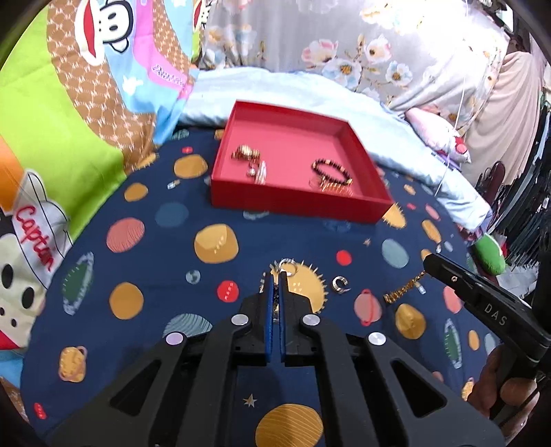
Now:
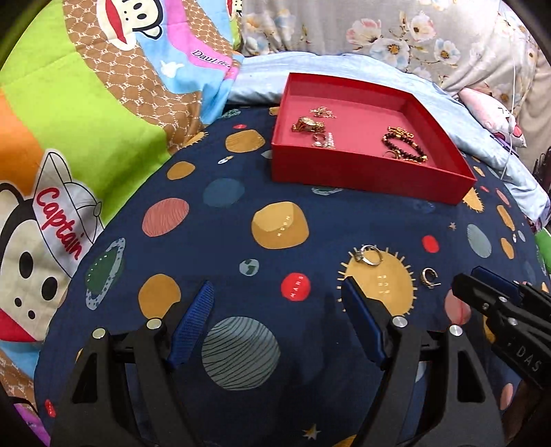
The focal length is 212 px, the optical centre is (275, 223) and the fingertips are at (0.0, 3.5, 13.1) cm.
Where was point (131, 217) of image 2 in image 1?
[95, 235]
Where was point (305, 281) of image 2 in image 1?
[235, 287]
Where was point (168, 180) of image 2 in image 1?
[125, 201]
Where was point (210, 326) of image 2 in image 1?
[167, 321]
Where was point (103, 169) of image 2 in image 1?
[72, 190]
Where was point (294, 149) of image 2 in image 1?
[229, 183]
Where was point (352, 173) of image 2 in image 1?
[278, 201]
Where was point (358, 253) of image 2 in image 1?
[277, 265]
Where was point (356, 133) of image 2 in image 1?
[288, 160]
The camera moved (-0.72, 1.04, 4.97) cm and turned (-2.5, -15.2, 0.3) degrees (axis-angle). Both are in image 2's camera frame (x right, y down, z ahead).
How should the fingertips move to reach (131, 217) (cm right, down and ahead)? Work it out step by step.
Match in image 1: (95, 235)
Lens distortion: too large to triangulate
Depth by eye ≈ 18.0 cm
Right of the camera ≈ -14.8 cm
Down from the camera ≈ -0.6 cm
Offset = (right, down, depth) - fingertips = (-14.8, -0.6, 18.0) - (0.0, 3.5, 13.1) = (-14.8, -4.1, 4.9) cm
Between the fingers? no
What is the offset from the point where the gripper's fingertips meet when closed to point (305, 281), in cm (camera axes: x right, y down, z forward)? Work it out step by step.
Match in image 1: (235, 287)
Lens distortion: too large to triangulate
Depth by eye ≈ 14.1 cm
Right of the camera ≈ 2.1 cm
Down from the camera ≈ 4.0 cm
Offset = (right, down, depth) - fingertips = (2.1, 4.0, 14.1) - (0.0, 3.5, 13.1) = (2.1, 0.5, 1.0) cm
Between the fingers? maybe
